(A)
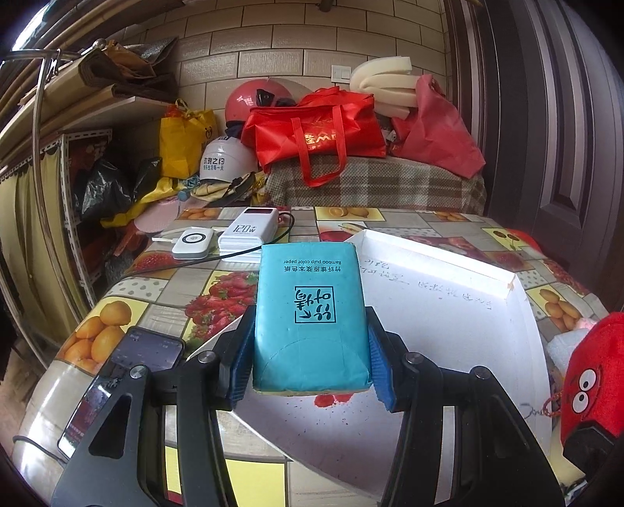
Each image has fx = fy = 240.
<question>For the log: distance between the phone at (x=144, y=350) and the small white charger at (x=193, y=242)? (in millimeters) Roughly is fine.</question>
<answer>219</answer>
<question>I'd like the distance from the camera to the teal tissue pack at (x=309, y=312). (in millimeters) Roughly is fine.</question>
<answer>99</answer>
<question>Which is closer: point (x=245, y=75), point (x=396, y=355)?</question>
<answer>point (x=396, y=355)</answer>
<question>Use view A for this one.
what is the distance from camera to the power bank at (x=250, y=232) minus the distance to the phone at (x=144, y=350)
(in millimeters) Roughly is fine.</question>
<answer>172</answer>
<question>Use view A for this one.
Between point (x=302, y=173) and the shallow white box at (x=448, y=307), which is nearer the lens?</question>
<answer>shallow white box at (x=448, y=307)</answer>
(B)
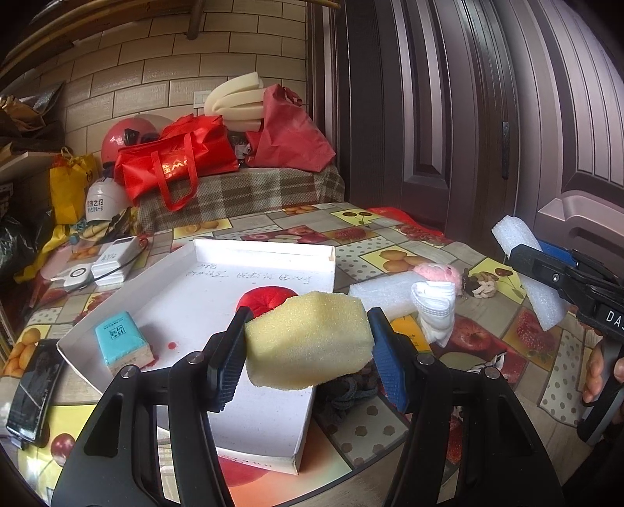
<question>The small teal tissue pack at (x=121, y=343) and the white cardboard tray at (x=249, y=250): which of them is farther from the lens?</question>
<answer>white cardboard tray</answer>
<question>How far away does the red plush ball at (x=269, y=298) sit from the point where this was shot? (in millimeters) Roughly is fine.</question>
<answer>215</answer>
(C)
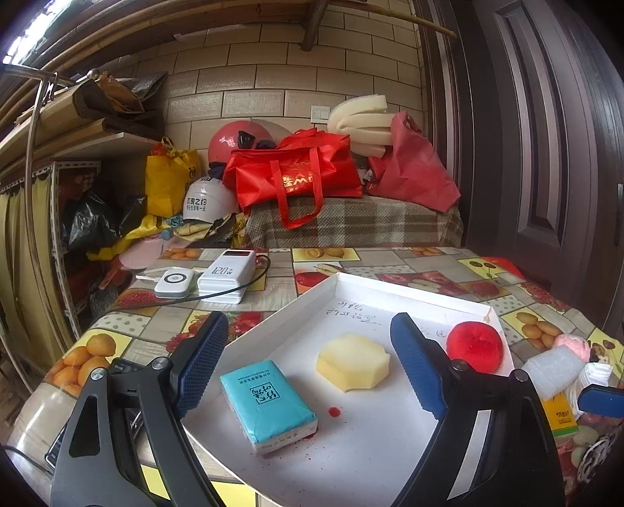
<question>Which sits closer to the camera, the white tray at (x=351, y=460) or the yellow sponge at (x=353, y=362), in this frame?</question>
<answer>white tray</answer>
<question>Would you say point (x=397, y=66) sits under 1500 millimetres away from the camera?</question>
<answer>yes</answer>
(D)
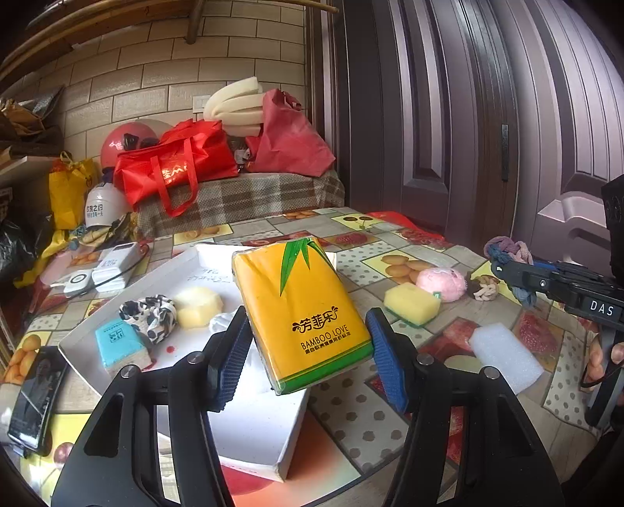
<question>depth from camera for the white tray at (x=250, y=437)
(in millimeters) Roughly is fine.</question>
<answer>133</answer>
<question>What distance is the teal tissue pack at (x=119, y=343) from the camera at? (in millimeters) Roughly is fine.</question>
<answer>168</answer>
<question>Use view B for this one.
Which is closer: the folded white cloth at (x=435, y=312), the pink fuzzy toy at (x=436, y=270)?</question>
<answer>folded white cloth</answer>
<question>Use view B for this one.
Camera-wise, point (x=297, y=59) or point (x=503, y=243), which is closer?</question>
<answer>point (x=503, y=243)</answer>
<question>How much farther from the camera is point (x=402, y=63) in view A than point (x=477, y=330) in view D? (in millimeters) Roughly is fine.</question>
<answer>335</answer>
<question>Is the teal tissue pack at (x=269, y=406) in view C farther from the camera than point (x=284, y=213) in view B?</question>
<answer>no</answer>
